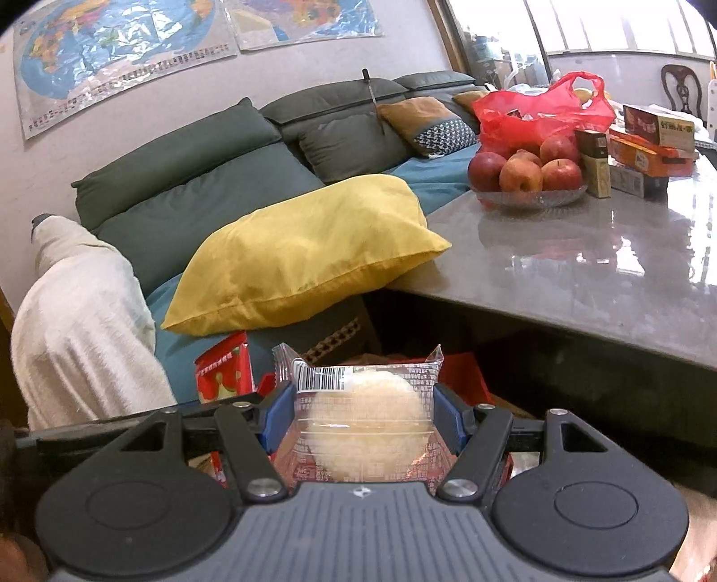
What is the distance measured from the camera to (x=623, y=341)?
0.718 feet

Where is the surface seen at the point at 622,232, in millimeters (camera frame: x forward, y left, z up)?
(359, -374, 113)

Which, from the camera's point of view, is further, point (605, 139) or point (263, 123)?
point (263, 123)

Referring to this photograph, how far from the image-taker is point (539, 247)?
0.391 metres

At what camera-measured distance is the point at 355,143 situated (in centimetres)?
123.0

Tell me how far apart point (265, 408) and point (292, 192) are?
42.73 inches

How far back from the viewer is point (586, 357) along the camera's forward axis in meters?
0.262

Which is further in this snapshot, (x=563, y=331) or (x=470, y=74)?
(x=470, y=74)

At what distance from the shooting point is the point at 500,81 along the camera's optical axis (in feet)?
6.663

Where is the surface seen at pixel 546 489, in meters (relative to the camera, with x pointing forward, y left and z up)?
(0.051, -0.036, -0.035)

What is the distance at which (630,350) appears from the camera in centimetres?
21.6

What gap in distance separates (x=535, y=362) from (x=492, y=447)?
299 mm

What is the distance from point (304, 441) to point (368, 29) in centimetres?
230.5

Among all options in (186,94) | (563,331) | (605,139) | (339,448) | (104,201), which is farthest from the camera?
(186,94)

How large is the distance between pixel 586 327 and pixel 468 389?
186 mm

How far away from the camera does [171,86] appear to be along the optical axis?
991 mm

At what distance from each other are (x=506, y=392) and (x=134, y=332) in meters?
0.531

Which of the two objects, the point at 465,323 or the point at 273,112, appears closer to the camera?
the point at 465,323

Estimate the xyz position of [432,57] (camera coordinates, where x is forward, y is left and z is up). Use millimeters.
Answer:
(1908, -534, 1893)

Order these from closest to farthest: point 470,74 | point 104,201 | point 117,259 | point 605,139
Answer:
1. point 605,139
2. point 117,259
3. point 104,201
4. point 470,74

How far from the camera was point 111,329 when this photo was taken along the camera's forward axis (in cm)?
34.8

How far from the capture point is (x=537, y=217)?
0.477 meters

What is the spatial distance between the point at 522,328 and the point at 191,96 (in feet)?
4.868
